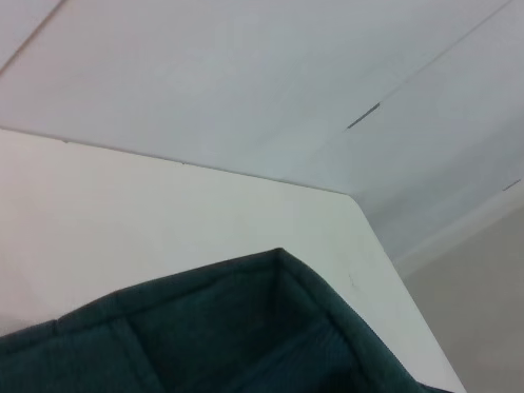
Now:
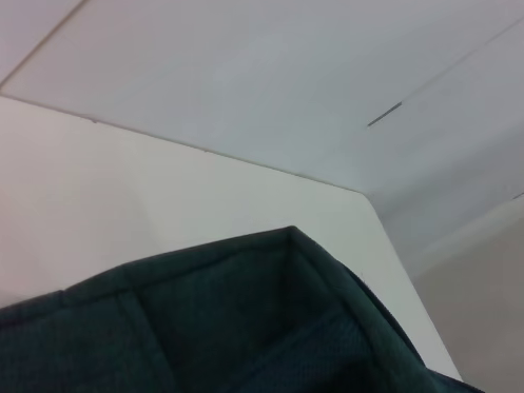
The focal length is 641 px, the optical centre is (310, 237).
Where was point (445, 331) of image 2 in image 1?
[442, 327]
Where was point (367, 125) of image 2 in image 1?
[347, 128]
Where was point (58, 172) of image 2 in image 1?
[30, 195]
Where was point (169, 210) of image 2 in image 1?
[148, 226]
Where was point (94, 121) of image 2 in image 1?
[66, 141]
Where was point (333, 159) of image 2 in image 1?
[316, 164]
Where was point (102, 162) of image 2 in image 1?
[76, 182]
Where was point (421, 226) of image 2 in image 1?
[411, 224]
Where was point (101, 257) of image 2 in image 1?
[78, 279]
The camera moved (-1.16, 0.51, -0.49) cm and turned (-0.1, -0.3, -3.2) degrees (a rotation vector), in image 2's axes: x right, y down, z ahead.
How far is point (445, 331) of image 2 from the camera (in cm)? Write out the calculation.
Same point in image 1: (442, 327)
Lens distortion: small
Without the rotation = (442, 327) rotated by (0.1, 0.3, 3.2) degrees = (440, 333)
Shift in x = 440 - 445 = -5 px, too small to triangulate
Depth ≈ 155.5 cm
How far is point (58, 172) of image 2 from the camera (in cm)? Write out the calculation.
Same point in image 1: (30, 195)
Lens distortion: small
Without the rotation = (30, 195) rotated by (0.1, 0.3, 3.2) degrees = (37, 179)
Shift in x = 37 - 58 = -21 px
Pixels from centre = 37 - 310 = -273 px
Depth = (focal length * move right - pixels from centre * move ahead) / shift = (641 * (-1.16) - (-273) * (-0.49)) / (-21) = (-743.56 - 133.77) / (-21) = -877.33 / (-21) = 41.8 cm
